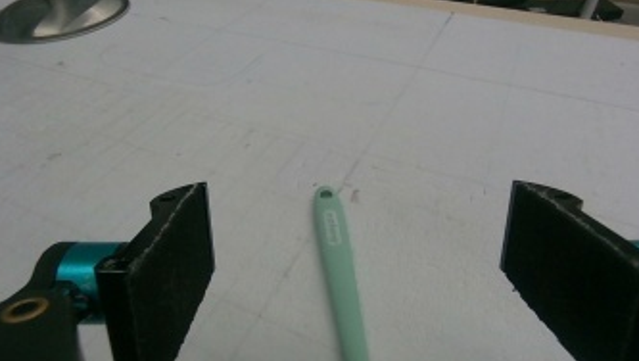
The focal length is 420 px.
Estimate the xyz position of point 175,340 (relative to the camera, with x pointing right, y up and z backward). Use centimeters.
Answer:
(-2.8, -3.1, -7.9)

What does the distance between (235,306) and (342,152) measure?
12.2 centimetres

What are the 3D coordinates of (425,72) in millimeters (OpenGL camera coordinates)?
(86, 88, -344)

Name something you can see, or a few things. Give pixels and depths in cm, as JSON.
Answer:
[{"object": "mint-green stick", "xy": [340, 279], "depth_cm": 19.3}]

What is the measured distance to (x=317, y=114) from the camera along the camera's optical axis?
30.1 centimetres

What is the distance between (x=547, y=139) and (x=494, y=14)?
0.218 meters

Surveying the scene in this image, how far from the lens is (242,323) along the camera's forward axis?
18.1 cm

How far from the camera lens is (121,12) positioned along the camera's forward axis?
45.5 cm

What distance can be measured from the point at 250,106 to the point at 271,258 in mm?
142

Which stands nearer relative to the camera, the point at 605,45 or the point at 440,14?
the point at 605,45

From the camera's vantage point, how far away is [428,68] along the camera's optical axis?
0.349m

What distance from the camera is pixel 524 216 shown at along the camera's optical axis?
0.095m

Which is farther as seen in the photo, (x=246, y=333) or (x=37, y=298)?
(x=246, y=333)

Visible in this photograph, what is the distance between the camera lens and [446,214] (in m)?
0.227

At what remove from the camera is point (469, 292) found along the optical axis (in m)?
0.191

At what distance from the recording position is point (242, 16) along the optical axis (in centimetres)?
44.3

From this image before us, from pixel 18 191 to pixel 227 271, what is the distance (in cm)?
15.0

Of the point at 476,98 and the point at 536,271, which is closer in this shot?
the point at 536,271
